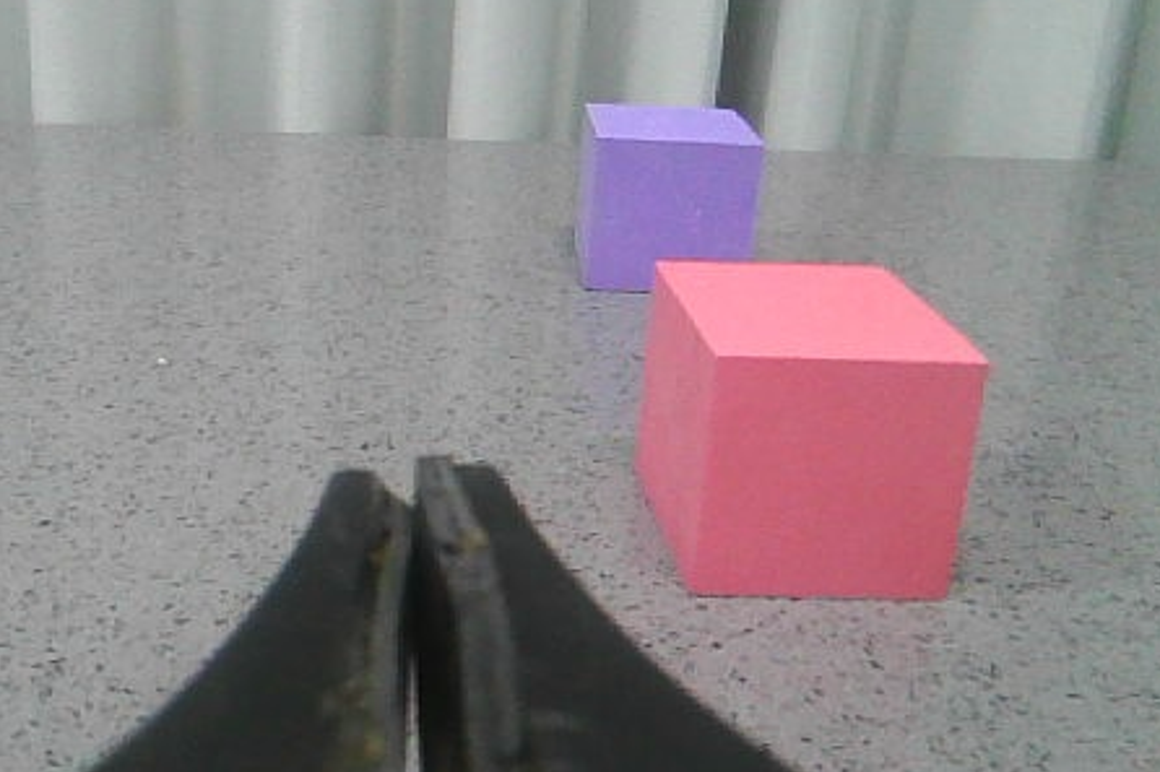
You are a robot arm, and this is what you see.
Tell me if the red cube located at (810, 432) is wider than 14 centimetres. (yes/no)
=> no
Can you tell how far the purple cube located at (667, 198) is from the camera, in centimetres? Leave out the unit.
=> 46.8
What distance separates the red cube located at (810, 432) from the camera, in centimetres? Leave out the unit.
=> 27.7
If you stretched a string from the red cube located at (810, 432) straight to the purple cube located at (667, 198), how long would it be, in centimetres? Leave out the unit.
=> 20.1
